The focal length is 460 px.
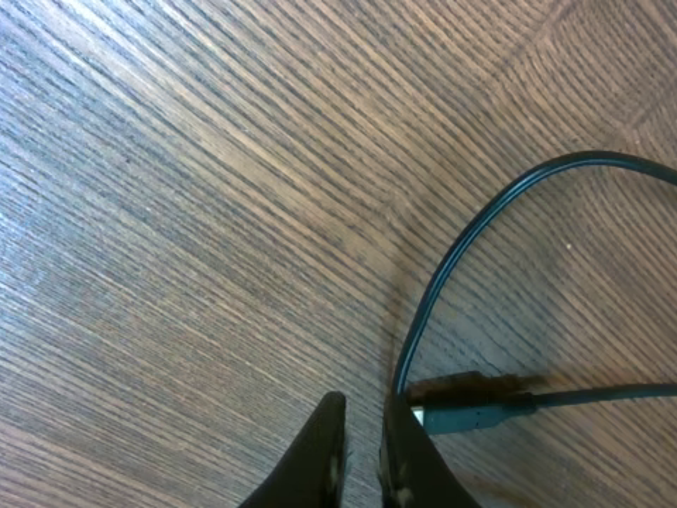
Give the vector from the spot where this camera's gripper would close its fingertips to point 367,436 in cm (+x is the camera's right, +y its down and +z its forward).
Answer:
(0.4, 2.1, 4.3)

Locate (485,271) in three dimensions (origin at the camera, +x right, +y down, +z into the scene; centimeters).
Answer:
(4.2, 0.5, 12.6)

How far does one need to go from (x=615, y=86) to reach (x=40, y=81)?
0.137m

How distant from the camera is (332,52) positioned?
0.347 ft

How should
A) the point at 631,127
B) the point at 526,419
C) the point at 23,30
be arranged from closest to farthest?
1. the point at 23,30
2. the point at 631,127
3. the point at 526,419

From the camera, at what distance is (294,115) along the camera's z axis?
10.9 cm

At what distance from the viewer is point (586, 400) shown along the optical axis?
0.471ft

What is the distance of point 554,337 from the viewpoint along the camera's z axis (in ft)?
0.444

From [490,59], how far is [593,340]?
9.0cm

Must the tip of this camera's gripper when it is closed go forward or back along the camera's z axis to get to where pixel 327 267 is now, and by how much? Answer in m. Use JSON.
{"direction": "forward", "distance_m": 0.026}

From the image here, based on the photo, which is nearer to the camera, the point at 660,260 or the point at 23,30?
the point at 23,30

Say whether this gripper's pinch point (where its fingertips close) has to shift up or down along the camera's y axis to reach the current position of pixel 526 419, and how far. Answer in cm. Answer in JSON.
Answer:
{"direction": "down", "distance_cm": 2.0}

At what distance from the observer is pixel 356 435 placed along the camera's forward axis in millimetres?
137

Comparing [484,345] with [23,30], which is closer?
[23,30]

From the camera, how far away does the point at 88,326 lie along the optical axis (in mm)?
119

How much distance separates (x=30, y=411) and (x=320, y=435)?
0.307ft

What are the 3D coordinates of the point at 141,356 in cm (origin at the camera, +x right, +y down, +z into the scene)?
(-5.1, 2.7, 12.3)

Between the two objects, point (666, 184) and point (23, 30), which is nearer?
point (23, 30)

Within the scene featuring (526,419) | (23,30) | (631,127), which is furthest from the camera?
(526,419)

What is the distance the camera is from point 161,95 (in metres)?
0.105

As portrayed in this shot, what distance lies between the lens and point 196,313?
0.121 meters

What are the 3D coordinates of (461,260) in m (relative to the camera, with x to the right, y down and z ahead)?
(0.034, 0.002, 0.124)

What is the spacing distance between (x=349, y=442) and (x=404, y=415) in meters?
0.065

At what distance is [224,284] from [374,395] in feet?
0.178

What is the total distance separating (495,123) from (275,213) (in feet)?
0.198

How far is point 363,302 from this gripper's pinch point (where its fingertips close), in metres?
0.037

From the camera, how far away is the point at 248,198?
11.4 centimetres
